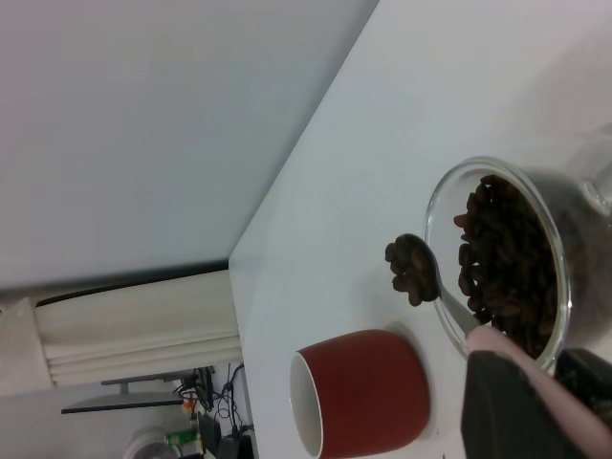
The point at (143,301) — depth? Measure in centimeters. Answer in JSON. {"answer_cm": 100.4}
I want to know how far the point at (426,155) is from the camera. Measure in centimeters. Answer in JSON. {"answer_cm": 39.9}
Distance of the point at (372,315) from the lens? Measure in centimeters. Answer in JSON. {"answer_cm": 50.9}
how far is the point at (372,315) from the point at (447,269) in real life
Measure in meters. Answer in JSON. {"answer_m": 0.254}
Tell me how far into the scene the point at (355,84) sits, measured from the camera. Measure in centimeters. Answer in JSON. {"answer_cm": 49.8}
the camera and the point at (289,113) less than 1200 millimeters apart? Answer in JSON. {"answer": true}
